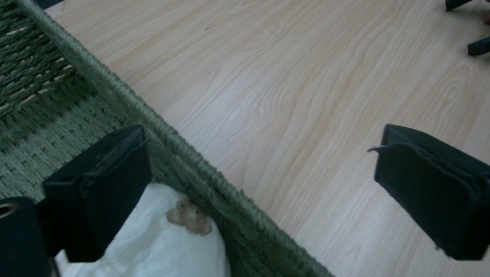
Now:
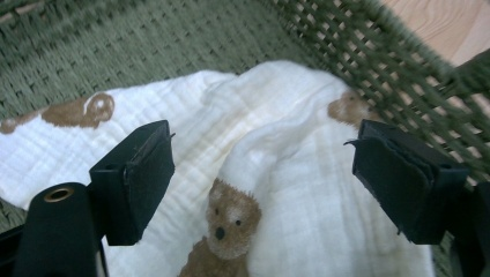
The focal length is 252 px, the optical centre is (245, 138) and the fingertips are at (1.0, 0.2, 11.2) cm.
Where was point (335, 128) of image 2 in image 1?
[174, 230]
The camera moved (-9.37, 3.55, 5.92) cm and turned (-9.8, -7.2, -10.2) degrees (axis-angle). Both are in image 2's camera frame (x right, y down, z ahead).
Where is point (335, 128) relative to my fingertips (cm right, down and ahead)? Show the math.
In image 1: (174, 230)
Lens distortion: small
With the camera's turn undone = (174, 230) rotated by (9.8, 7.2, 10.2) degrees = (199, 172)
Parallax in x = 199 - 335 = -136 px
Pixels from centre = 199 - 245 = -46 px
Depth = (focal length * move right - pixels from centre * move ahead) / parallax = (252 * (-9.37) - (-46) * 5.92) / (-136) = (-2361.24 - (-272.32)) / (-136) = -2088.92 / (-136) = 15.4 cm
Right of the camera = (x - centre x) * depth / focal length = (335 - 245) * 15.4 / 252 = 5.5 cm
Down from the camera = (y - centre y) * depth / focal length = (128 - 138) * 15.4 / 252 = -0.6 cm
Offset = (right, down, depth) - fingertips = (5.5, -0.6, 15.4) - (1.0, 0.2, 11.2) = (4.5, -0.8, 4.2) cm
Is that point where the fingertips would close? no
